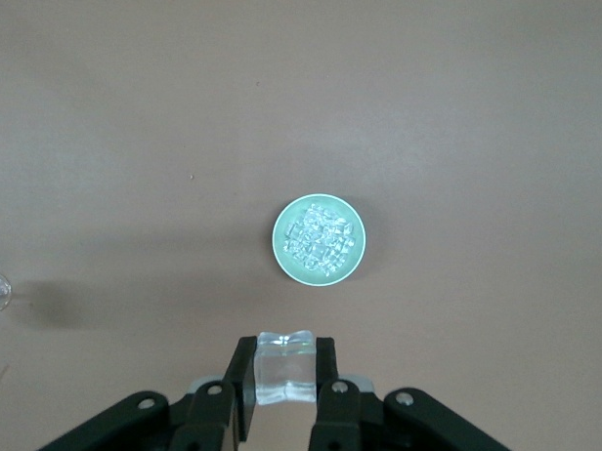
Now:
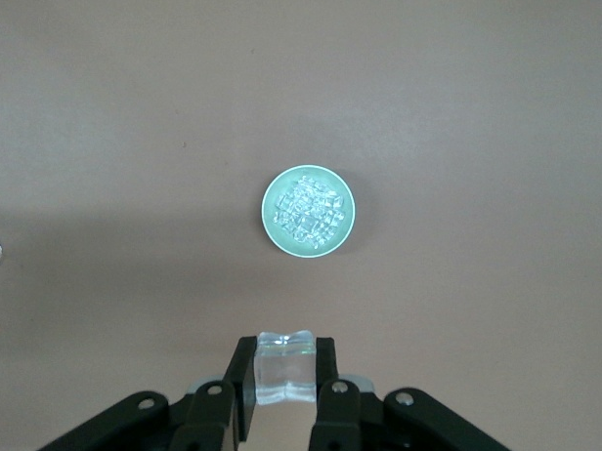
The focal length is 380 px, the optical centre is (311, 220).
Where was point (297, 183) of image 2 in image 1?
[306, 211]
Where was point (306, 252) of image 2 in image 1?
[318, 280]
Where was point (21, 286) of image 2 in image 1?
[30, 325]
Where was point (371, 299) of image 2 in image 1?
[385, 324]
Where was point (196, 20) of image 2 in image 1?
[202, 55]
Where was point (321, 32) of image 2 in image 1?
[324, 63]
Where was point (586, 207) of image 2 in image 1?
[594, 223]
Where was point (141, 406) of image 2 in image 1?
on the gripper
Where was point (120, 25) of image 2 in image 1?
[127, 64]
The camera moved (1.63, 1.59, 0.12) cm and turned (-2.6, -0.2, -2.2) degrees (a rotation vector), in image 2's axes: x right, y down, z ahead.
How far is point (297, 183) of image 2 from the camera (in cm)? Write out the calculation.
In image 1: (306, 211)
Lens distortion: small
Without the rotation = (306, 211) rotated by (2.6, 0.2, 2.2) degrees = (308, 194)
Parallax in x = 308 − 297 = 11 px
Pixels from centre = 308 − 311 = -3 px
Depth = (focal length × move right − pixels from centre × move ahead) ÷ parallax = (380 × 1.63 − (-3) × 0.12) ÷ 11 = (619.4 − (-0.36)) ÷ 11 = 619.76 ÷ 11 = 56.3 cm
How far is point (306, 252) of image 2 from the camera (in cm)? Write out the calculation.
In image 1: (318, 280)
Lens distortion: small
Without the rotation = (318, 280) rotated by (2.6, 0.2, 2.2) degrees = (317, 263)
Parallax in x = 317 − 306 = 11 px
Pixels from centre = 317 − 311 = 6 px
Depth = (focal length × move right − pixels from centre × move ahead) ÷ parallax = (380 × 1.63 − 6 × 0.12) ÷ 11 = (619.4 − 0.72) ÷ 11 = 618.68 ÷ 11 = 56.2 cm
